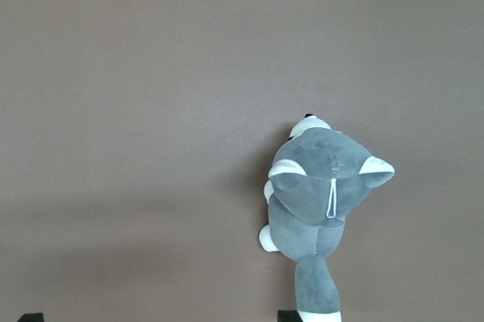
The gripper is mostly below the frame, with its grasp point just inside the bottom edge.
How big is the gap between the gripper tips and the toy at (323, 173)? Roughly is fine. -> 32 cm
